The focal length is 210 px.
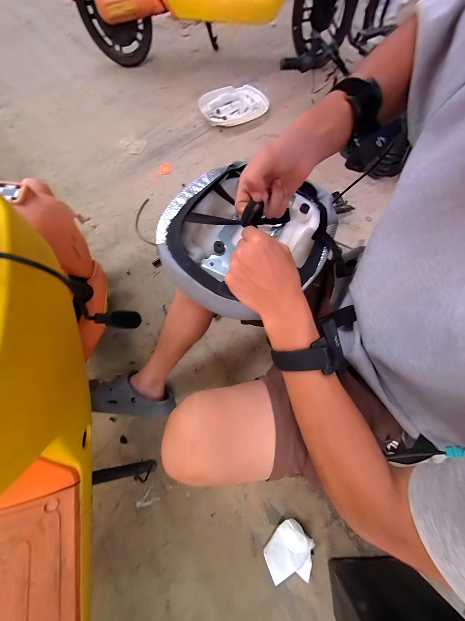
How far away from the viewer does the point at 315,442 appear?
21.0cm

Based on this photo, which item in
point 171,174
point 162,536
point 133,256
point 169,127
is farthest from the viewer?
point 169,127

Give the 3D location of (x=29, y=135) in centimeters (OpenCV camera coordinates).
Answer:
(-105.4, -90.9, 106.9)

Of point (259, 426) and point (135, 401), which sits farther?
point (135, 401)

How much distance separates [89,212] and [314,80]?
1386 millimetres

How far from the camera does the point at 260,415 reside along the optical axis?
0.244 m

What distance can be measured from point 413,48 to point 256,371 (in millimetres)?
671

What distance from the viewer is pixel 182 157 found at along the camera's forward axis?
1005 millimetres

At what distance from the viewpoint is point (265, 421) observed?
23.9 cm

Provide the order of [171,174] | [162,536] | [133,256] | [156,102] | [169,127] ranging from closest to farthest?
[162,536] < [133,256] < [171,174] < [169,127] < [156,102]

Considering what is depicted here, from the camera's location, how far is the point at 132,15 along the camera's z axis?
110.6cm

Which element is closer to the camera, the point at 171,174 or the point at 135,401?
the point at 135,401

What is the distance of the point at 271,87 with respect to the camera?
119.2 centimetres

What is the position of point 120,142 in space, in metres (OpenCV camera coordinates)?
(-0.558, -0.836, 1.029)

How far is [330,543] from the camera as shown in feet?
1.677

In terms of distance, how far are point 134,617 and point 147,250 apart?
1.019 m

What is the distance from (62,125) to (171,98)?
0.619 meters

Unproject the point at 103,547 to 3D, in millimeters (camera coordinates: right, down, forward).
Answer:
(-327, 602, 523)

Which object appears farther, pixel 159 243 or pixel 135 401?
pixel 135 401

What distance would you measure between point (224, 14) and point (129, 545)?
7.728 feet

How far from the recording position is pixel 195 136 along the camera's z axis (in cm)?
105.6

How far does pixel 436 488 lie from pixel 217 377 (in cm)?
55.1

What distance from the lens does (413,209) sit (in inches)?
8.94
